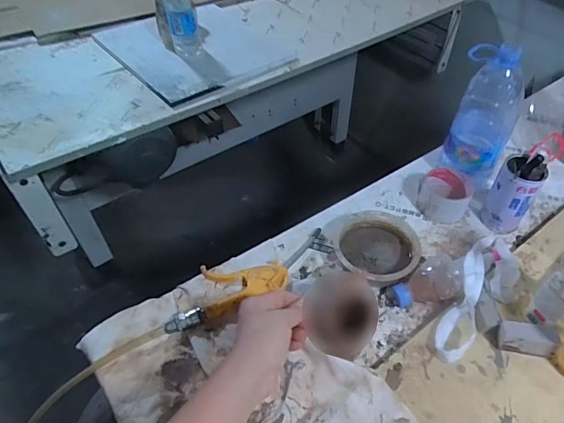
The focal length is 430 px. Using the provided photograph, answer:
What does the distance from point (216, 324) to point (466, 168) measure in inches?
18.99

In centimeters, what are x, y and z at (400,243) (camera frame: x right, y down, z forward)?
(18.7, 5.1, 65.8)

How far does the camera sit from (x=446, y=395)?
1.640 feet

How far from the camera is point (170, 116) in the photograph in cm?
86.4

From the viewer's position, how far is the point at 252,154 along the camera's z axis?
5.878 ft

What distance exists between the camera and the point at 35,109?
848mm

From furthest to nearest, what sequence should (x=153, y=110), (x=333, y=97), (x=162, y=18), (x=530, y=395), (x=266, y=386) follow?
1. (x=333, y=97)
2. (x=162, y=18)
3. (x=153, y=110)
4. (x=530, y=395)
5. (x=266, y=386)

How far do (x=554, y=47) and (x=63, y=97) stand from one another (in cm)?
134.9

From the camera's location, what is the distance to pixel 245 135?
157.0cm

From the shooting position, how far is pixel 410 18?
3.815 feet

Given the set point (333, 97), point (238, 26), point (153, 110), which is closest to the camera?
point (153, 110)

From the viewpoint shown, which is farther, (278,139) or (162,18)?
(278,139)

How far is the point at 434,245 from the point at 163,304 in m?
0.420

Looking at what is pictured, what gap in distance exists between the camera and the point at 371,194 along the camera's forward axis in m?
0.741

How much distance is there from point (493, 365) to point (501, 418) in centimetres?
6.2

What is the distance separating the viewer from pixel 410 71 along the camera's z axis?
1.763m

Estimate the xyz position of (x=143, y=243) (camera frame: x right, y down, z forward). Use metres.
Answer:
(-0.537, 0.124, 1.726)

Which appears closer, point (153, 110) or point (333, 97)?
point (153, 110)

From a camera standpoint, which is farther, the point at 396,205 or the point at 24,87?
the point at 24,87

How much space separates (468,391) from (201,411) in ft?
1.072

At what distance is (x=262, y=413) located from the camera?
49.9cm

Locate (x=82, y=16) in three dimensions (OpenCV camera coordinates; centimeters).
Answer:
(-50.5, -49.9, 114.2)

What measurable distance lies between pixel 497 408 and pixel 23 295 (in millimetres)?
1579
